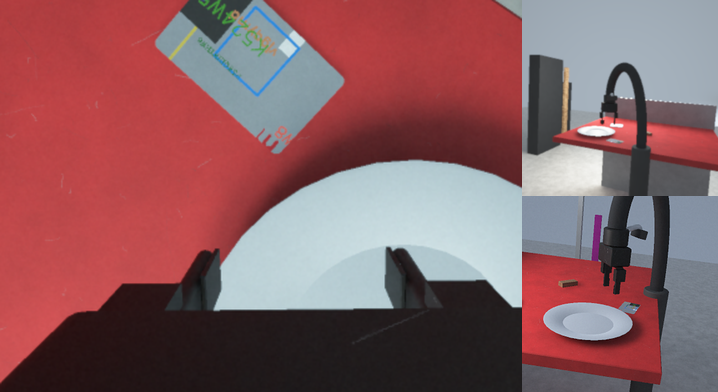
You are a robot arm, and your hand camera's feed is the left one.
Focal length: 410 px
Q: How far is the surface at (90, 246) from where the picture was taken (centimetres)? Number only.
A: 24.2
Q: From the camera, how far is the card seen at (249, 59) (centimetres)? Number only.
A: 20.6
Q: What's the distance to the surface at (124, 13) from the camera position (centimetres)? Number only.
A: 20.8
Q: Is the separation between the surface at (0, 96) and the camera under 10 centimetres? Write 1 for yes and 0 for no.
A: 0
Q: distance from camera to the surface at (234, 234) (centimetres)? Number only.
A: 23.2
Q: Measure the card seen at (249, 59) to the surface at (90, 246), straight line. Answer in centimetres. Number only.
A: 13.7
